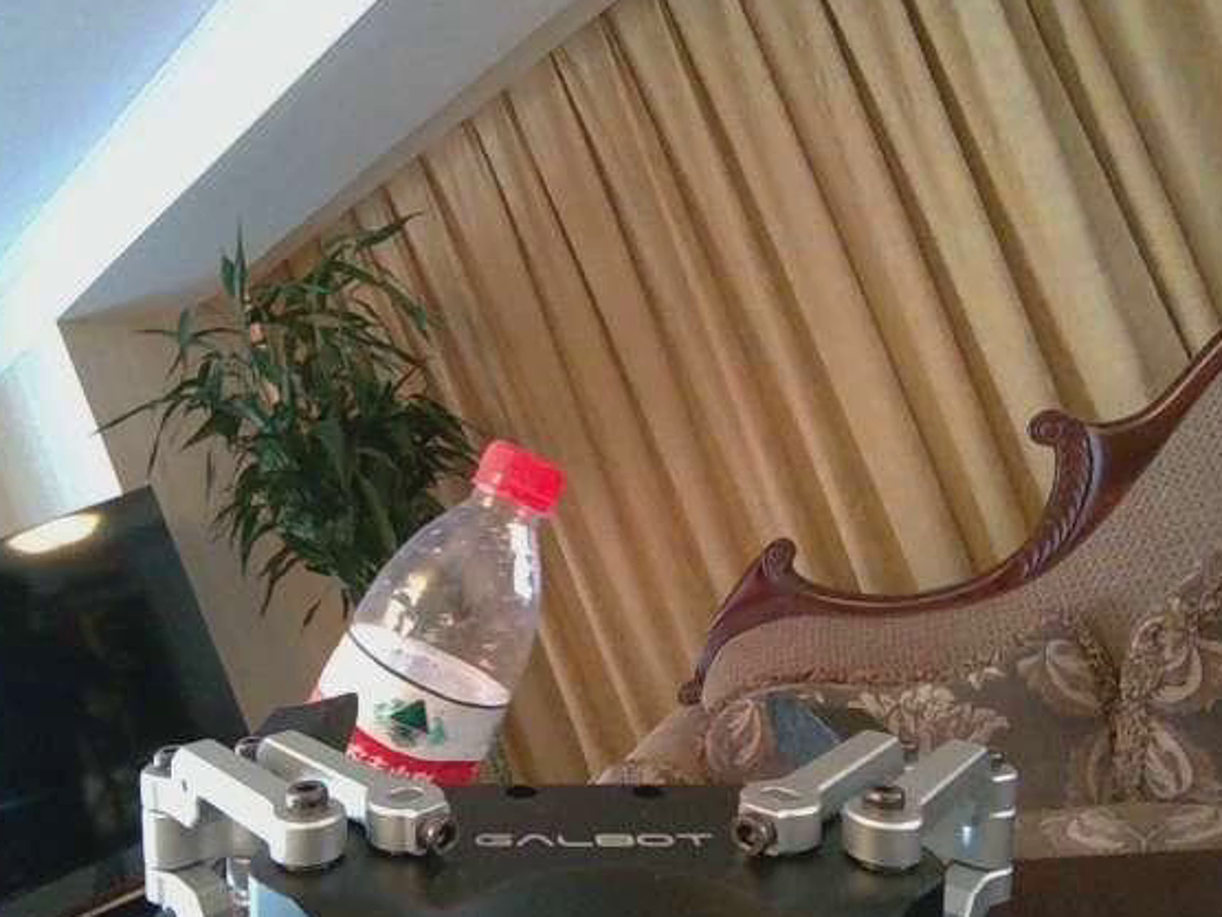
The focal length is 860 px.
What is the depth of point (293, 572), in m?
3.100
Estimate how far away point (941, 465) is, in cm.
213.6
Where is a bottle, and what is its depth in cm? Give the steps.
Position in the image: (447, 634)
Edge pixels: (375, 578), (535, 641)
Apparent size = √((535 - 375)² + (641 - 578)²) = 172 px
Physical size ≈ 6.3 cm
Depth = focal length × physical size / apparent size = 860 × 6.3 / 172 = 31.5 cm
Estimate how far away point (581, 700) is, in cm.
286.4
